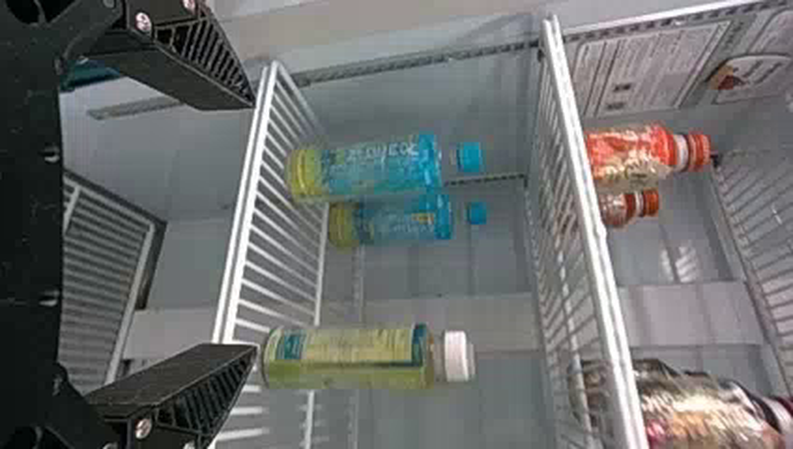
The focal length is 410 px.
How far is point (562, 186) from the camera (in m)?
0.395
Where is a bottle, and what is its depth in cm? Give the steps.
Pixel: (395, 358)
Endpoints: (367, 328), (367, 388)
Size in the image = 388 - 328 = 60 px
Physical size ≈ 5.0 cm
Distance = focal length · physical size / size in the image = 410 · 5.0 / 60 = 34.2 cm
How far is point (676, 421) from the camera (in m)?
0.280
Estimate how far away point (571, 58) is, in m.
0.443
